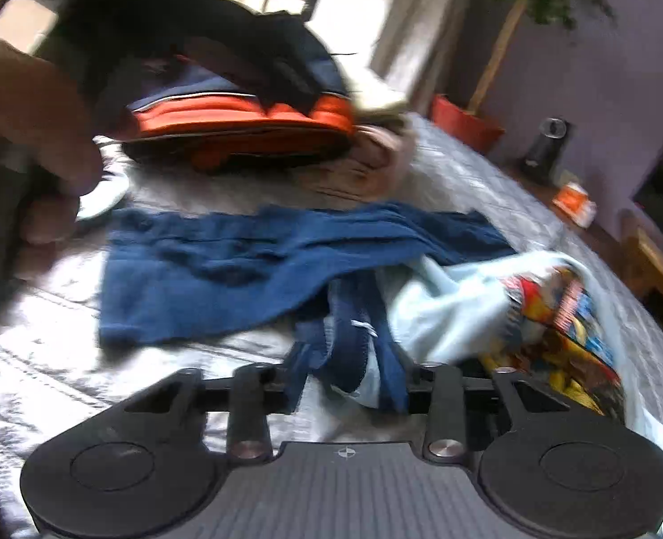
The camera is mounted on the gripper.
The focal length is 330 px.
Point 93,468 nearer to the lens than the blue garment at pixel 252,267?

yes

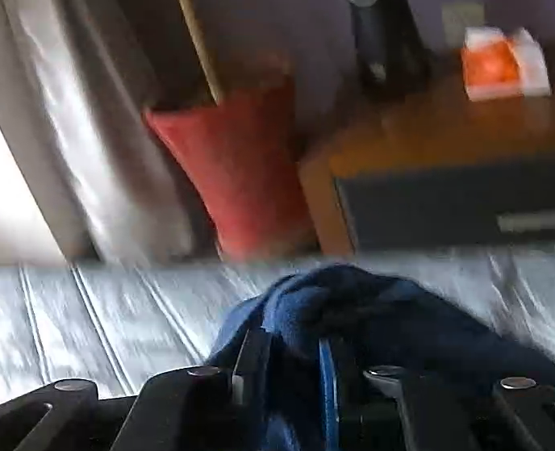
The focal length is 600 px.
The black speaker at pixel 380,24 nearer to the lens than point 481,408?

no

